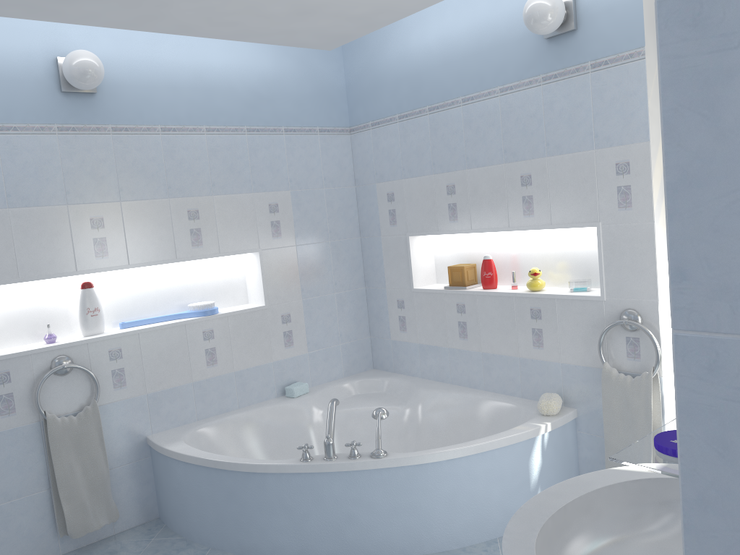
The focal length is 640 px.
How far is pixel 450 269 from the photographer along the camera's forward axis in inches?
145

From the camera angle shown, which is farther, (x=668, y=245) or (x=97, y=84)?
(x=97, y=84)

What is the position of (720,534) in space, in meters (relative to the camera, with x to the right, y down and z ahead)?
(0.36, 0.26, 0.65)

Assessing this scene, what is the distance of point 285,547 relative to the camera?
2.83 m

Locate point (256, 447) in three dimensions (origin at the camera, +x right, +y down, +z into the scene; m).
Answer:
(-0.63, 0.95, 3.57)

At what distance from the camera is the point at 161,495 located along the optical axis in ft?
10.8

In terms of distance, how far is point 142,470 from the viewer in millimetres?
3327

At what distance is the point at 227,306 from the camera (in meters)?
3.83

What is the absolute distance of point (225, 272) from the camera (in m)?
3.81

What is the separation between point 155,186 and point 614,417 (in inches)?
99.3

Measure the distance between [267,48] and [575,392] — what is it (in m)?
2.56

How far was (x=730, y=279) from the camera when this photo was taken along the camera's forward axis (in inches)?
24.0

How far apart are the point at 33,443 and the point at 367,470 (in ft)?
5.21

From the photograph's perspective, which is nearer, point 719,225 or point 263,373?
point 719,225

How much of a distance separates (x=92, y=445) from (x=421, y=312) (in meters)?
1.92

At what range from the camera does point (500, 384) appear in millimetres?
3460

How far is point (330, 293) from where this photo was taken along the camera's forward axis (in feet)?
13.4

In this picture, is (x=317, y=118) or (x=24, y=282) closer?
(x=24, y=282)

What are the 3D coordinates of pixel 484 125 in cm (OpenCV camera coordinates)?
(59, -78, 330)

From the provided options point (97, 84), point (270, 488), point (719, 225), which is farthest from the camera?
point (97, 84)

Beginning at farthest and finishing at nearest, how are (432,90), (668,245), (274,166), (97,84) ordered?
(274,166)
(432,90)
(97,84)
(668,245)

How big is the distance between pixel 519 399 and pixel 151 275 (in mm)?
2098

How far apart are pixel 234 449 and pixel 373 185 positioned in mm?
1787
